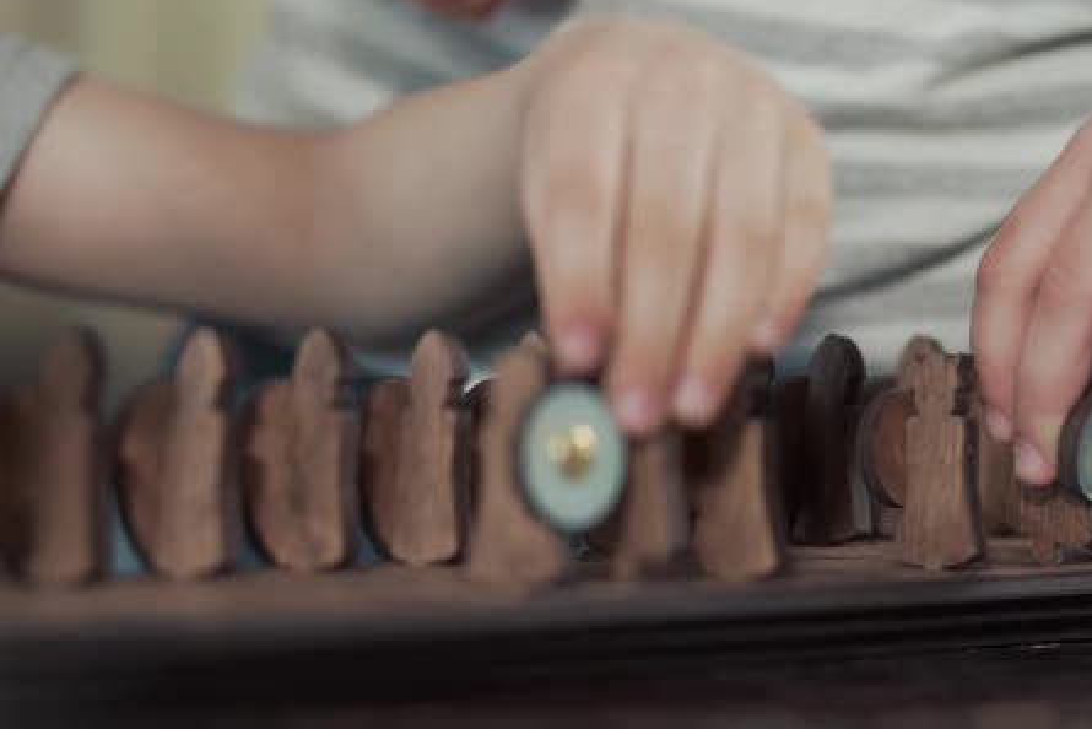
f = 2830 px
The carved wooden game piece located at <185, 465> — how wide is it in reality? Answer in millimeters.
Roughly 23 millimeters

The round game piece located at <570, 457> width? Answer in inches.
Roughly 0.8 inches

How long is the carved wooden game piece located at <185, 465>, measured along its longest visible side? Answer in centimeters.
Roughly 4.7 centimeters

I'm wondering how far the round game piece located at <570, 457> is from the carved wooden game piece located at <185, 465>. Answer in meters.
Roughly 0.075 meters

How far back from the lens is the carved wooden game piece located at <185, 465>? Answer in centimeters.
Roughly 54.7 centimeters

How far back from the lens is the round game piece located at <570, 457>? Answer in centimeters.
Roughly 54.6 centimeters

